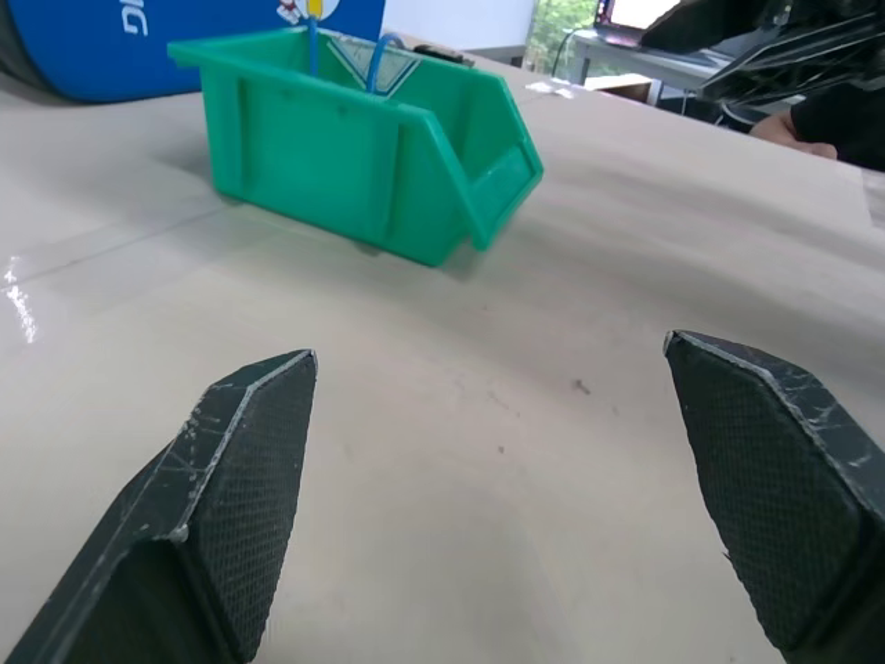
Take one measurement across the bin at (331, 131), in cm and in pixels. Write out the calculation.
Real span ≈ 18.0 cm
Opposite edges: (203, 94), (530, 190)
Span in the image = √((530 - 203)² + (190 - 94)²) = 341 px
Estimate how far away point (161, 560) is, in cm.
5.6
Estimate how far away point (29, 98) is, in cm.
38.0
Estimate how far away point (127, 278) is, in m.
0.244
